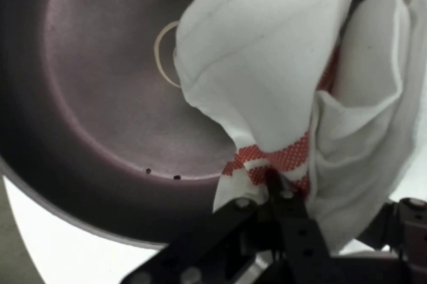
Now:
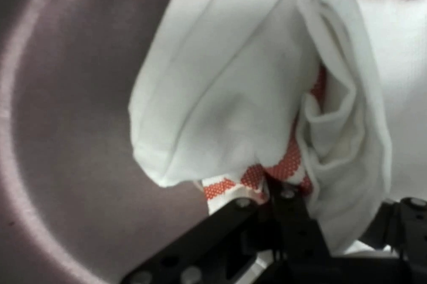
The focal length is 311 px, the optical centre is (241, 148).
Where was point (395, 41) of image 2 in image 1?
out of view
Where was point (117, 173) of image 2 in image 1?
[129, 112]
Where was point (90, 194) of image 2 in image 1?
[117, 129]
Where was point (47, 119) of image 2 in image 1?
[81, 85]
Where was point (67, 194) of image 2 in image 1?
[103, 132]
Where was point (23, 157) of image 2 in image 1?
[73, 112]
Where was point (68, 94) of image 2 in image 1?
[89, 67]
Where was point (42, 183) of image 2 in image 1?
[87, 128]
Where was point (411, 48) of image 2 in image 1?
out of view
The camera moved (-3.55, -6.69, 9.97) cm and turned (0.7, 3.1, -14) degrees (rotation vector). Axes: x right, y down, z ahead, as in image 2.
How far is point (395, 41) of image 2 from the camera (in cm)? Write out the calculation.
In image 1: out of view, so can't triangulate
Depth by eye ≈ 13.8 cm
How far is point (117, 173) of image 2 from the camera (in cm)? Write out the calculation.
In image 1: (129, 112)
Lens distortion: small
With the camera's turn undone = (129, 112) rotated by (-0.7, -3.1, 14) degrees = (122, 87)
Parallax in y = 87 − 173 = -86 px
Pixels from centre = 87 − 148 = -61 px
Depth = (focal length × move down − pixels from centre × move ahead) / parallax = (311 × (-6.69) − (-61) × 9.97) / (-86) = (-2080.59 − (-608.17)) / (-86) = -1472.42 / (-86) = 17.1 cm
